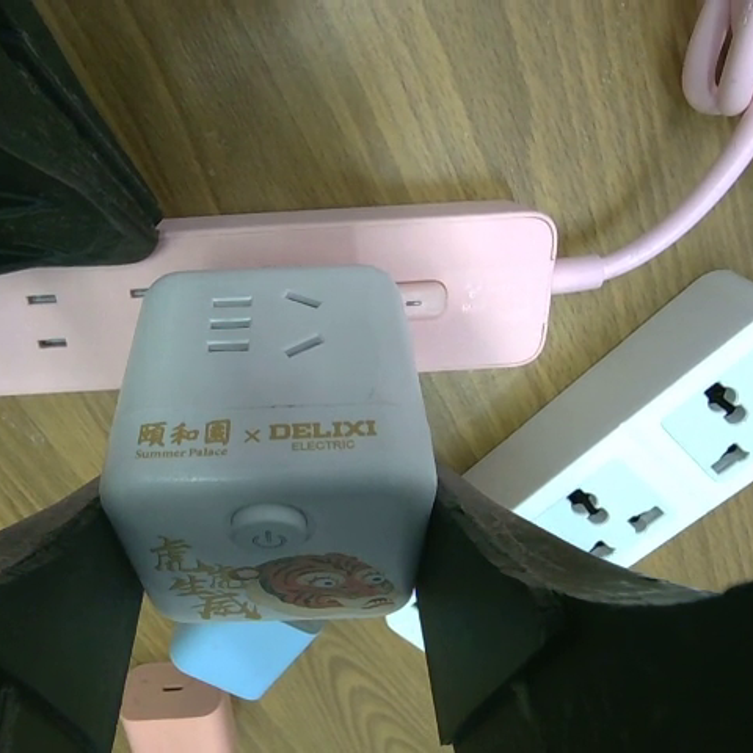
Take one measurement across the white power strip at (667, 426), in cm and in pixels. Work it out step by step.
Physical size ≈ 5.6 cm
Edges: (607, 354), (727, 498)
Size in the image = √((727 - 607)² + (498 - 354)²) = 187 px
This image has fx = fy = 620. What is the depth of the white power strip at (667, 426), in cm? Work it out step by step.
Depth = focal length × physical size / size in the image = 620 × 5.6 / 187 = 18.6 cm
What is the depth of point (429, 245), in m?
0.159
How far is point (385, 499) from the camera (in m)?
0.100
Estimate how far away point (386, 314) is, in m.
0.122
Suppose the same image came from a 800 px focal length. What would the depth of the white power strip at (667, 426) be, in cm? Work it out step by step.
Depth = focal length × physical size / size in the image = 800 × 5.6 / 187 = 24.0 cm
